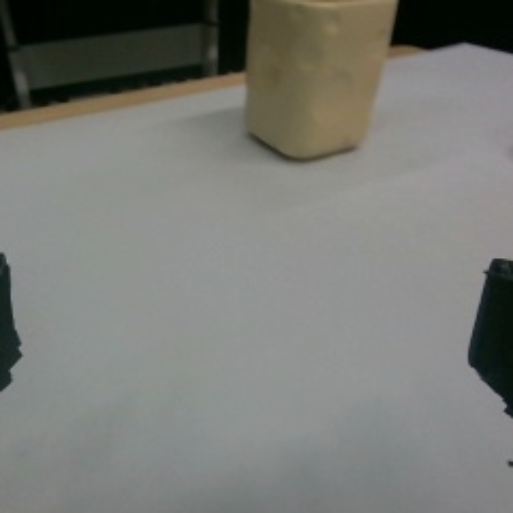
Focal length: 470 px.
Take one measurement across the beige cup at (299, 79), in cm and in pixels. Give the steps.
Actual size ≈ 9.6 cm
Edge pixels: (249, 79), (379, 79)
Size in pixels = 379 − 249 = 130 px
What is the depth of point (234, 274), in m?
0.255
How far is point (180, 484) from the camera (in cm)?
16.4
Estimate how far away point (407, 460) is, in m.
0.171
